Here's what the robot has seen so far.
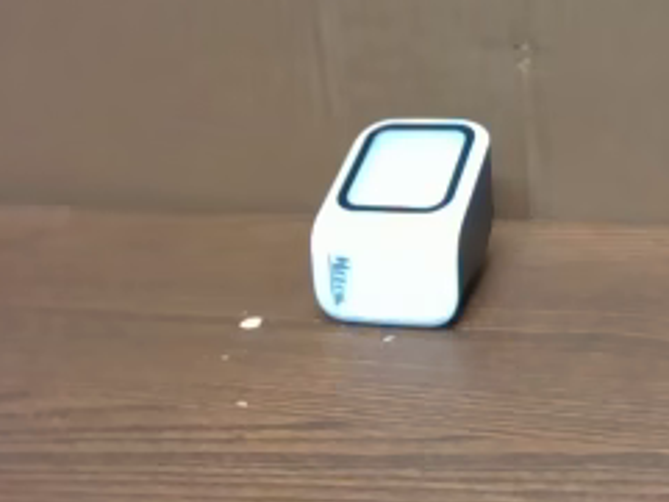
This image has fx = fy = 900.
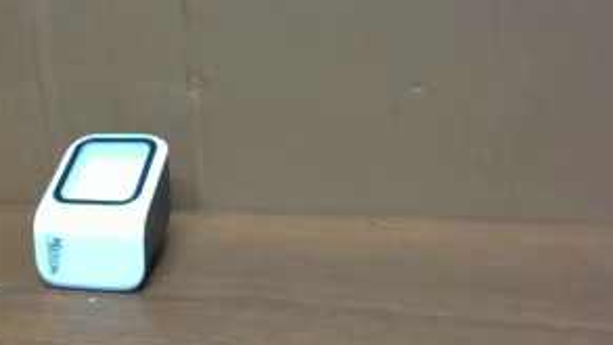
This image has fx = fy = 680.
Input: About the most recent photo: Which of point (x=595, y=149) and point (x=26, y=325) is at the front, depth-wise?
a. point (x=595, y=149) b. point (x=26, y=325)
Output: b
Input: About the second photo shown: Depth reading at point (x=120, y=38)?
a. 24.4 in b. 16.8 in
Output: a
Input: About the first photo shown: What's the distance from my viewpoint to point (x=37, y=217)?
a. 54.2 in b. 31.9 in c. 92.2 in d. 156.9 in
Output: b
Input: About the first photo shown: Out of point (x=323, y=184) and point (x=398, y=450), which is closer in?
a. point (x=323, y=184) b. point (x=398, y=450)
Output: b
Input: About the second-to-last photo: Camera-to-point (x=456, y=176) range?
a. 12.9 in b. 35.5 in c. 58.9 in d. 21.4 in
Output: d
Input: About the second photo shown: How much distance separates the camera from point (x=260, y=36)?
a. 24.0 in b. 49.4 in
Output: a
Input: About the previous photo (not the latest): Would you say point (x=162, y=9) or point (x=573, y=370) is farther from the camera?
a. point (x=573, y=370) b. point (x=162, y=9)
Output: b
